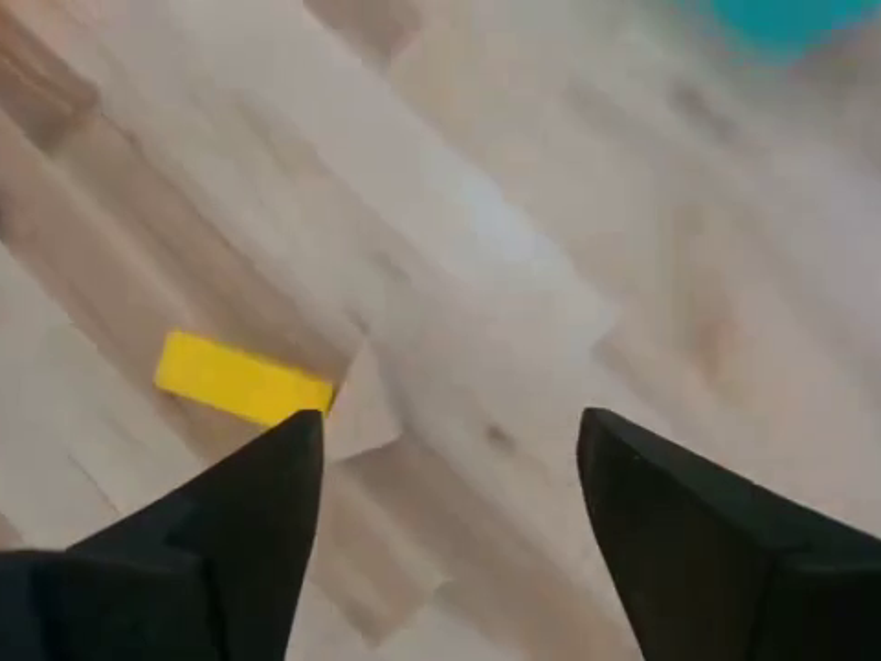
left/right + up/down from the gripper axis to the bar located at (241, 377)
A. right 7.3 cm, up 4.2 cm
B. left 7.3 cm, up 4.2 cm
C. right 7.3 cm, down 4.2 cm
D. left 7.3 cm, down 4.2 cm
D
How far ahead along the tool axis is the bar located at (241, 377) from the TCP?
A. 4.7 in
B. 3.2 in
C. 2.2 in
A
